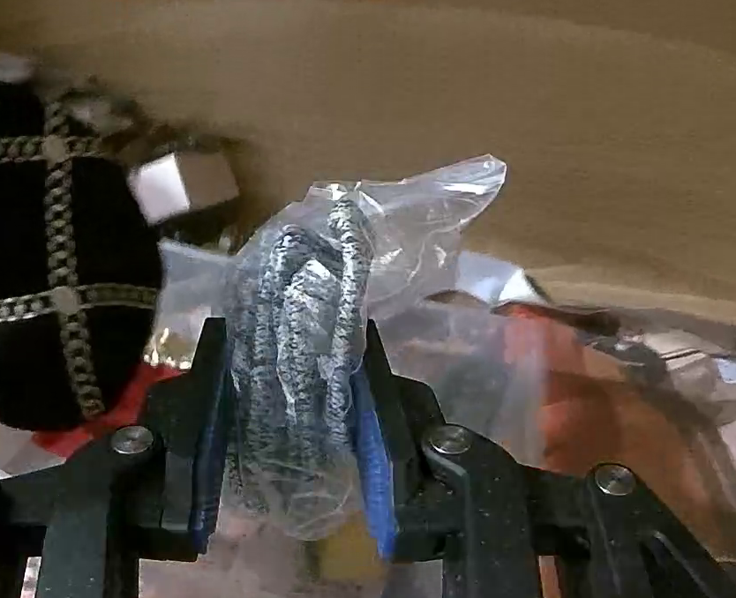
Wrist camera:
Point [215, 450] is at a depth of 9 cm.
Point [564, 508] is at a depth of 8 cm.
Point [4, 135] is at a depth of 12 cm.
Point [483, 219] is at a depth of 35 cm.
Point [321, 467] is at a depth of 11 cm.
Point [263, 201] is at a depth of 38 cm.
